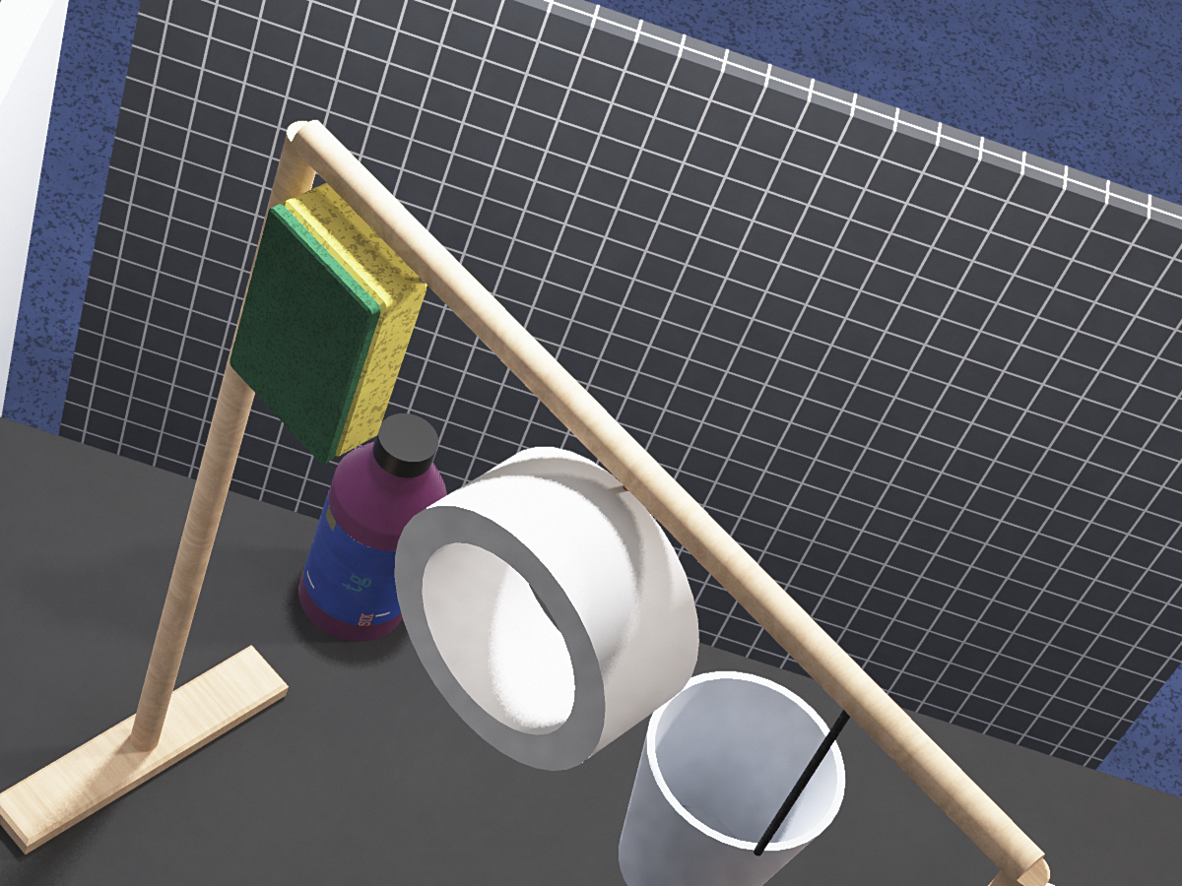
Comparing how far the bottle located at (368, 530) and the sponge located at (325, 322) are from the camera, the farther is the bottle.
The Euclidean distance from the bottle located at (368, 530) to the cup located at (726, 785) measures 1 foot.
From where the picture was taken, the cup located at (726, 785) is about 3 feet away.
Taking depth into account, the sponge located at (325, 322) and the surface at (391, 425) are 1 foot apart.
